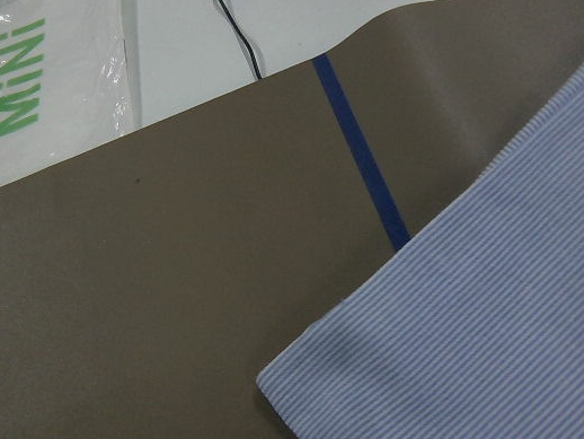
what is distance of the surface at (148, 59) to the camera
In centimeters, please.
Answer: 52.3 cm
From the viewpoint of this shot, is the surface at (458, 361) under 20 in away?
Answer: yes
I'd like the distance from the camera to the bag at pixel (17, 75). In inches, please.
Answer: 22.0 in
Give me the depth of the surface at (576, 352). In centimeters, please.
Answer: 22.5 cm
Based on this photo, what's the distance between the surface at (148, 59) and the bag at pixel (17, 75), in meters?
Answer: 0.156 m
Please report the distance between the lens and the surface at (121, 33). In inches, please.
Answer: 21.5 in
